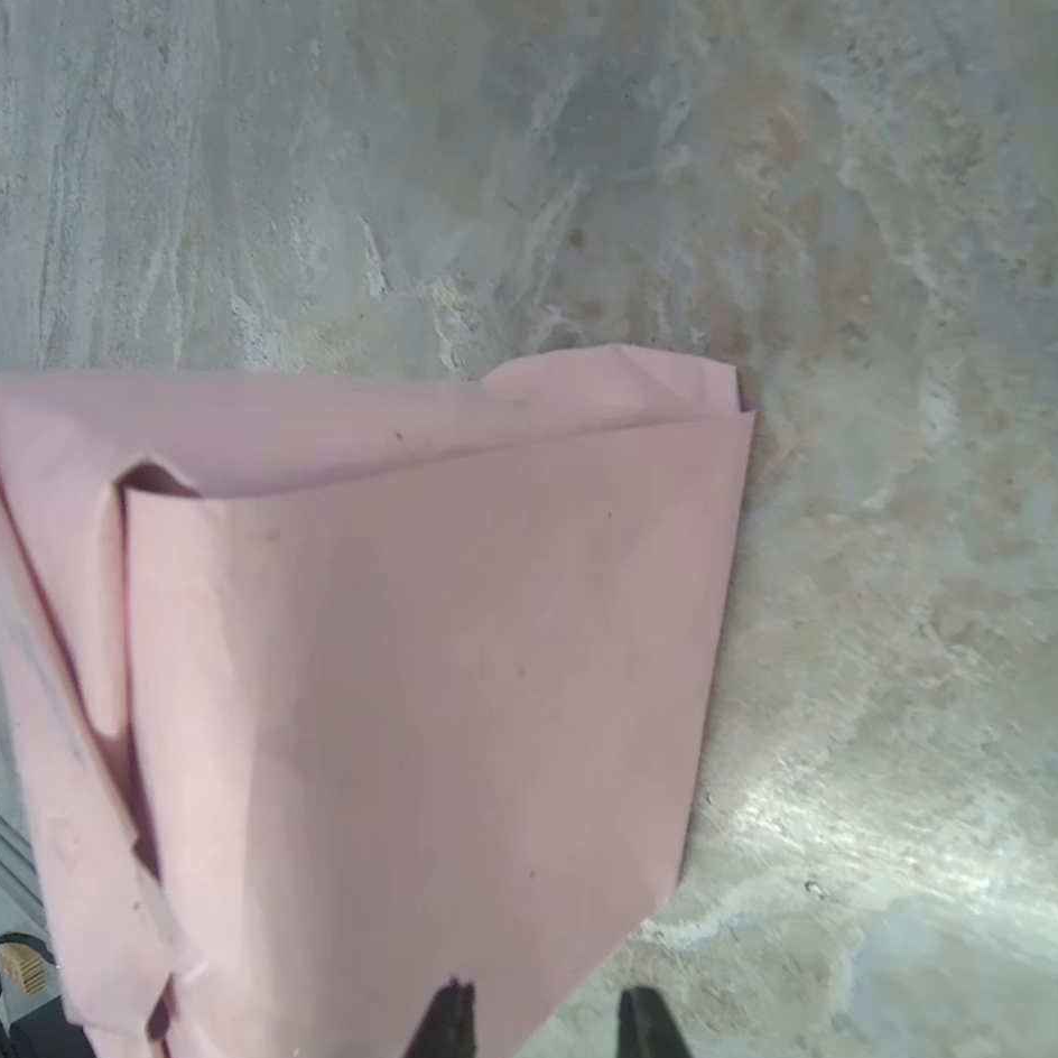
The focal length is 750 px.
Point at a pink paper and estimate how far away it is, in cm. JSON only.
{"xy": [360, 606], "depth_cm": 10.5}
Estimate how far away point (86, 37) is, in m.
0.323
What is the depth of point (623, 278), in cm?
19.8
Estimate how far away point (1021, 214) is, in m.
0.147
